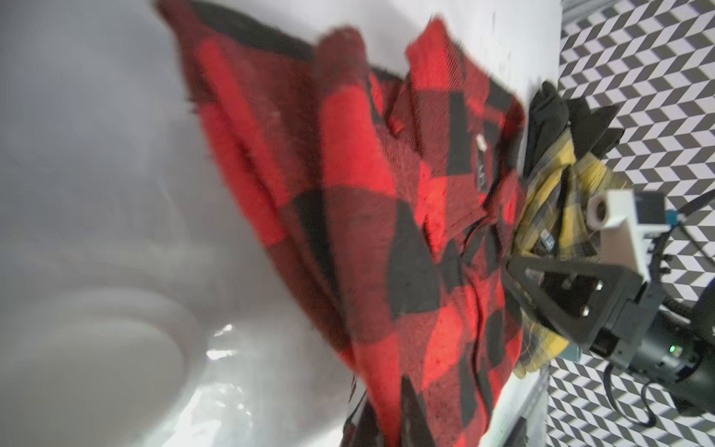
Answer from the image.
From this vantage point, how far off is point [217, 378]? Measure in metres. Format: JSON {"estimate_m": 0.115}
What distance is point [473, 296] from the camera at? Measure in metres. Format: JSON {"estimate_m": 0.207}
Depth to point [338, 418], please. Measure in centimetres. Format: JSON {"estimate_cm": 17.3}
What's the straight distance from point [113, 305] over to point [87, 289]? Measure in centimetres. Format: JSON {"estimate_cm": 0.9}
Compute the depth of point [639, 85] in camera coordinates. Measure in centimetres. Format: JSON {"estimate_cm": 45.2}
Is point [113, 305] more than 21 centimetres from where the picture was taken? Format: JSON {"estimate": false}
